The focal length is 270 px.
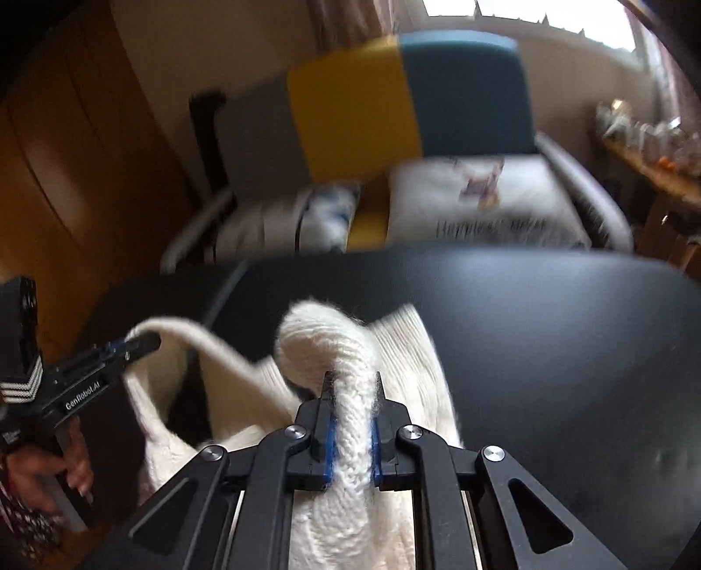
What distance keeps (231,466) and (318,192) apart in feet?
2.557

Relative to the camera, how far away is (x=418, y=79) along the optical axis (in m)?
0.535

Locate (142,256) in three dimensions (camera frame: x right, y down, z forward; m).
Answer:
(-1.000, -0.235, 1.014)

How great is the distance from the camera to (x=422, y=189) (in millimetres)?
590

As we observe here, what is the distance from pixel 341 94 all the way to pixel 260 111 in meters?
0.292

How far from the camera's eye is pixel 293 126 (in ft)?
2.378

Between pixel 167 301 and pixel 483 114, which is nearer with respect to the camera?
pixel 167 301

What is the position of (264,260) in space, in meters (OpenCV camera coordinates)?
(-0.139, -0.075, 0.430)

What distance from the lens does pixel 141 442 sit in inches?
9.59

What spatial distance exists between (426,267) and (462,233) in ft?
0.987

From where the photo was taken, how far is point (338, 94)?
624 millimetres

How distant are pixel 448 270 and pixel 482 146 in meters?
0.585

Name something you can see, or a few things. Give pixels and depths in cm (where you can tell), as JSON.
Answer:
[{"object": "table", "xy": [547, 333], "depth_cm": 20.9}, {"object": "sweater", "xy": [394, 350]}]

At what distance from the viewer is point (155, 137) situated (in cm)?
94.6

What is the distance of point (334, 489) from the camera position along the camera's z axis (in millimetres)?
74

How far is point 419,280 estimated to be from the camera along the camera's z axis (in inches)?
11.98

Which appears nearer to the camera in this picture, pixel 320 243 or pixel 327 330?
pixel 327 330

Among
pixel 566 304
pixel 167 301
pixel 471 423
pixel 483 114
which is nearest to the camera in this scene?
pixel 471 423
